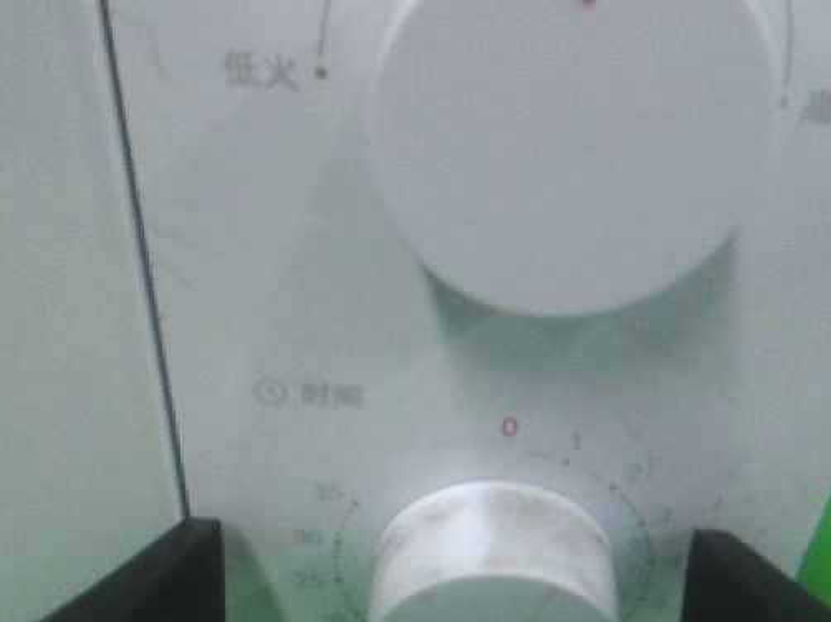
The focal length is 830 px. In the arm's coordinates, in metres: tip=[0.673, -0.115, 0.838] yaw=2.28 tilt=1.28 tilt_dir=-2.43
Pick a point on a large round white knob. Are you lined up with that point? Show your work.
Large round white knob: pixel (571, 149)
Going straight down, the gripper lands at: (465, 581)
Error right in the image ≈ 0.008 m
Error up in the image ≈ -0.004 m
Image right, in the arm's axes = (cos(yaw), sin(yaw)) = (cos(2.28), sin(2.28)) = (-0.651, 0.759)
Image up, in the arm's axes = (-sin(yaw), cos(yaw)) = (-0.759, -0.651)
Move = error right × image right + error up × image up = 0.008 × (-0.651, 0.759) + (-0.004) × (-0.759, -0.651) = (-0.002, 0.009) m
Goal = tip + move = (0.673, -0.115) + (-0.002, 0.009) = (0.671, -0.106) m
Distance to move = √((-0.002)² + 0.009²) = 0.009 m
Lined up (within 0.02 m)? 0.009 < 0.02, so yes
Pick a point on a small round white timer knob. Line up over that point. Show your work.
Small round white timer knob: pixel (489, 604)
Going straight down, the gripper lands at: (465, 581)
Error right in the image ≈ 0.003 m
Error up in the image ≈ -0.009 m
Image right, in the arm's axes = (cos(yaw), sin(yaw)) = (cos(2.28), sin(2.28)) = (-0.651, 0.759)
Image up, in the arm's axes = (-sin(yaw), cos(yaw)) = (-0.759, -0.651)
Move = error right × image right + error up × image up = 0.003 × (-0.651, 0.759) + (-0.009) × (-0.759, -0.651) = (0.005, 0.008) m
Goal = tip + move = (0.673, -0.115) + (0.005, 0.008) = (0.678, -0.107) m
Distance to move = √(0.005² + 0.008²) = 0.009 m
Lined up before the move (within 0.02 m)? 0.009 < 0.02, so yes
